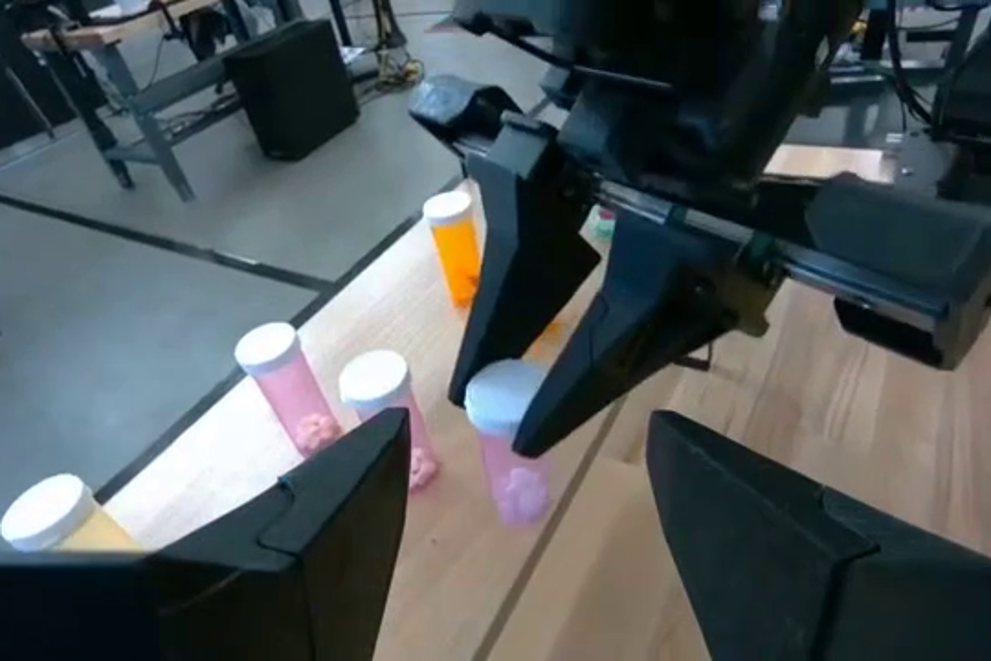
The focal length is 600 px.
Operator: Suppose the orange medicine bottle near (448, 212) and the white cap near (52, 511) trade spots. Would the orange medicine bottle near (448, 212) then be the one farther right in the image?
1) yes 2) no
Robot: 2)
Operator: In a mirror-image copy of the picture, is the white cap near (52, 511) farther left than the orange medicine bottle near (448, 212)?
1) no 2) yes
Robot: 1)
Operator: The pink bottle near (268, 351) should sit in the middle of the final image. Trimming is not allowed, only adding canvas: which side, left or right?
1) right 2) left
Robot: 2)
Operator: If paint floods the photo upward from the bottom, does the pink bottle near (268, 351) stay clear of it longer than the orange medicine bottle near (448, 212)?
1) yes 2) no
Robot: 2)
